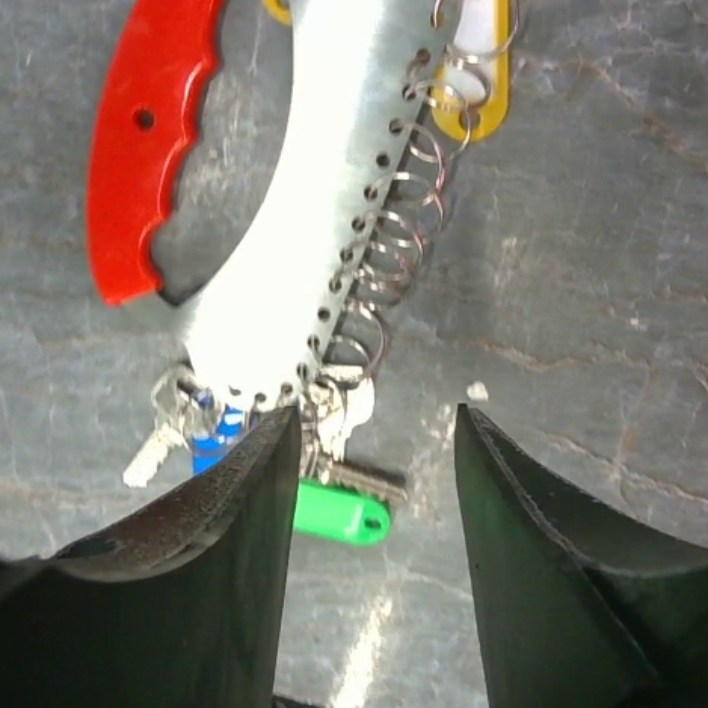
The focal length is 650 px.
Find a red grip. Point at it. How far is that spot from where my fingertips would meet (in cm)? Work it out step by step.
Where the fingertips would meet: at (376, 424), depth: about 14.9 cm
Red grip: at (163, 65), depth: about 18.5 cm
Forward = object depth - fingertip depth = 18.5 - 14.9 = 3.6 cm
Right of the fingertips: about -6.1 cm
Down from the fingertips: about -9.8 cm
Straight-line distance = sqrt(forward^2 + right^2 + down^2) = sqrt(3.6^2 + (-6.1)^2 + (-9.8)^2) = 12.1 cm
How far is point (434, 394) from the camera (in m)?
0.218
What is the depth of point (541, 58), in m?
0.184
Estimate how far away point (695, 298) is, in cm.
20.3
